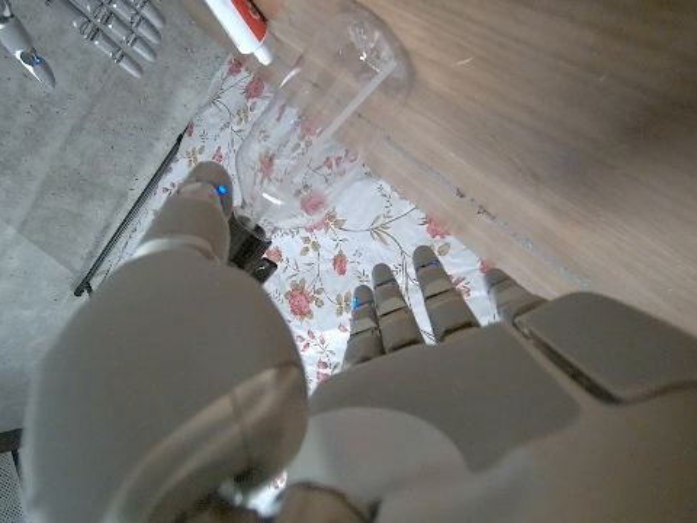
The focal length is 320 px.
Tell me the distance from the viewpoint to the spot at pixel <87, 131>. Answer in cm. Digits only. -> 80.8
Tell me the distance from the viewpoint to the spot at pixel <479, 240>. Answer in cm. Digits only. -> 42.6
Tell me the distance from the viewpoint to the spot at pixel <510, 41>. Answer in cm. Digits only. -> 11.6
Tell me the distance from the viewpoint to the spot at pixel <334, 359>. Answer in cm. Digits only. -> 63.9
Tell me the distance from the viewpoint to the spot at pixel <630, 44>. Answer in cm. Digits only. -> 8.7
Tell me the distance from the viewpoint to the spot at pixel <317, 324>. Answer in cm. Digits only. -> 66.3
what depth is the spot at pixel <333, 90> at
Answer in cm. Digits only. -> 18.0
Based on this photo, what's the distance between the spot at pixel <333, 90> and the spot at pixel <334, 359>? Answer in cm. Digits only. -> 53.1
